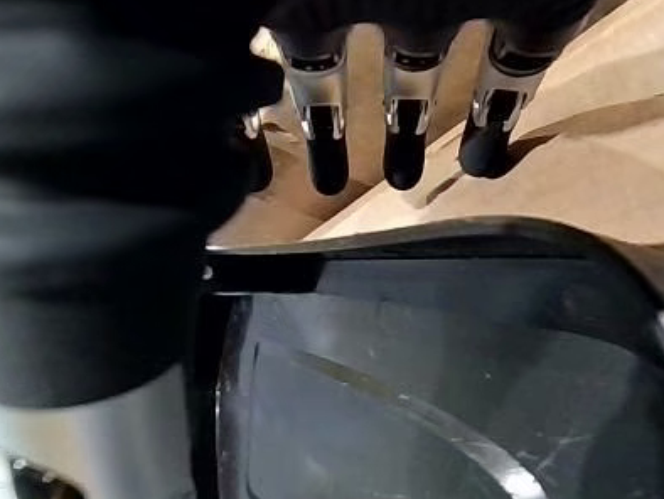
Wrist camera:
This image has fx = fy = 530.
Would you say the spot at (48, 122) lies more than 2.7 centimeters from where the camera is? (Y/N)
Y.
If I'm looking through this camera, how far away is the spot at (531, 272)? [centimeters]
9.7
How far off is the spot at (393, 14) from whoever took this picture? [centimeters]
7.5
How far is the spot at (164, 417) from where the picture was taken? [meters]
0.070
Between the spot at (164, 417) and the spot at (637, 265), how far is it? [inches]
2.6
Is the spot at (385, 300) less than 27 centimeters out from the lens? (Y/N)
Y.
